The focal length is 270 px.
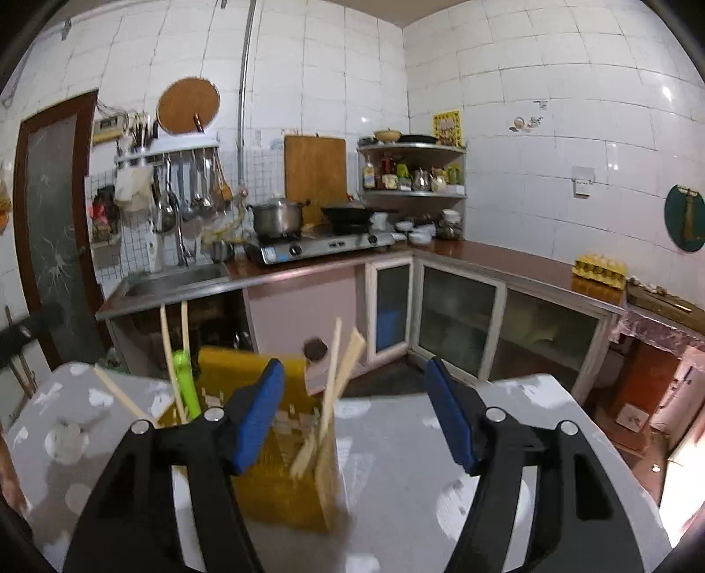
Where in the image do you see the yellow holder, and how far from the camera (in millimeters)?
(282, 485), 151 millimeters

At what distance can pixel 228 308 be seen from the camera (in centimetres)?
107.2

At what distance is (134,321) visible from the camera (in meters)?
0.837

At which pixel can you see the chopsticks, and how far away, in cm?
(337, 379), 19.8 cm

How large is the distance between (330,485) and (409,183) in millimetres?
1781

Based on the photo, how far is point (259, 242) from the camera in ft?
3.897

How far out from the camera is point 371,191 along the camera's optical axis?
68.29 inches

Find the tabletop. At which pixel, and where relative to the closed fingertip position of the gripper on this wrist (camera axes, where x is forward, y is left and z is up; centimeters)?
(397,485), offset (11.2, -4.7, -18.0)

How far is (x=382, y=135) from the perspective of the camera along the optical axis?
5.046 ft

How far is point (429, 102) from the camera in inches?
66.29

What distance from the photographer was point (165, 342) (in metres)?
0.197

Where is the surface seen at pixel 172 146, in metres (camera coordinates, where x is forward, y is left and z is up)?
(1.011, 0.916, 0.723)

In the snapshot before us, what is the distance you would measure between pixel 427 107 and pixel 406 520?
2.308 m

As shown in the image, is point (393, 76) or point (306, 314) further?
point (393, 76)

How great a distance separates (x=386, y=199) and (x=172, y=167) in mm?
1441

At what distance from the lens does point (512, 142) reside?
1286 mm

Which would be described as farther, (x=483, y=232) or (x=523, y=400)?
(x=483, y=232)

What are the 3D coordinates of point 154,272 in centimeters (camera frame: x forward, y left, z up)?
(113.2, 103.3, 9.0)

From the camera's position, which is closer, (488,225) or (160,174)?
(160,174)

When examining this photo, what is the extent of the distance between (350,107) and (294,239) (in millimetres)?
1133
